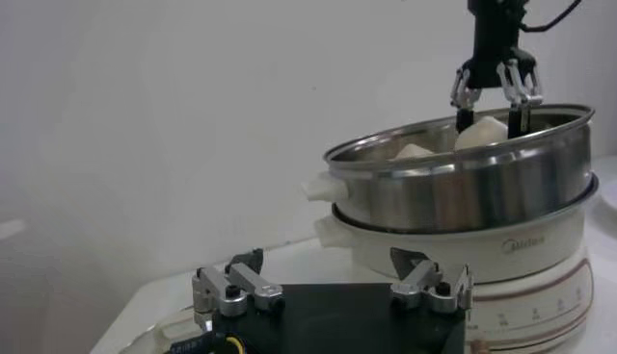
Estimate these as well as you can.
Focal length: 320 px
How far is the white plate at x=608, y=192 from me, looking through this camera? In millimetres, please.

597 millimeters

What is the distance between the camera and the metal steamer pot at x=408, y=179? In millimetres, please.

288 millimeters

